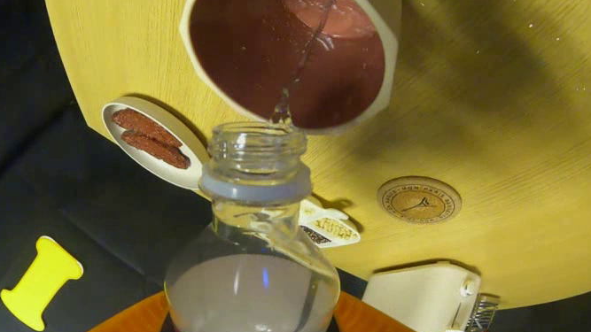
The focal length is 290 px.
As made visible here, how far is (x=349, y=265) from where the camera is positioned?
1.983 feet

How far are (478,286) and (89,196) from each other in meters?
0.871

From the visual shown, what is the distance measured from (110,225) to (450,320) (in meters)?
0.730

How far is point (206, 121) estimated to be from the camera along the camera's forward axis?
0.329m

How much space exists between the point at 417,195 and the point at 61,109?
1000 millimetres

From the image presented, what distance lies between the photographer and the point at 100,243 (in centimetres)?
55.4

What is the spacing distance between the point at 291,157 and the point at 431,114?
0.535 feet

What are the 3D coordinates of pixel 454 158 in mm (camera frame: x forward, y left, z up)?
(228, -140, 9)

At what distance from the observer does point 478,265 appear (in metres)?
0.375

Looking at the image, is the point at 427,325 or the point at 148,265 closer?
the point at 427,325

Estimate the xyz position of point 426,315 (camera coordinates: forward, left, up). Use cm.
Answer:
(32.4, -19.2, -23.3)

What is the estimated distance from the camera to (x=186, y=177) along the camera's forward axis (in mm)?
453

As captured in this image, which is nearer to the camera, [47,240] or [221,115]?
[221,115]

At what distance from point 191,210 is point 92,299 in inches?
14.33

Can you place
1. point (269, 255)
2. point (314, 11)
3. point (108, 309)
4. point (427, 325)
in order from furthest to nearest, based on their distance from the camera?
point (108, 309)
point (427, 325)
point (314, 11)
point (269, 255)

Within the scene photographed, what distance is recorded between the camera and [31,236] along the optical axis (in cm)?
49.7

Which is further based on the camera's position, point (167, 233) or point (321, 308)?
point (167, 233)

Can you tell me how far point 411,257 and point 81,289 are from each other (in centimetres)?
71.3

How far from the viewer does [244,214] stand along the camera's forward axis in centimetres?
8.5

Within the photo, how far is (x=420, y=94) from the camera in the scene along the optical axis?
19.2 centimetres

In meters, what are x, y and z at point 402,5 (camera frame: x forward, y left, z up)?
(0.139, -0.068, 0.108)

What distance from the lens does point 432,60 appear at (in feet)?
0.540

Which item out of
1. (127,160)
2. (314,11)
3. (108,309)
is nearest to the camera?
(314,11)
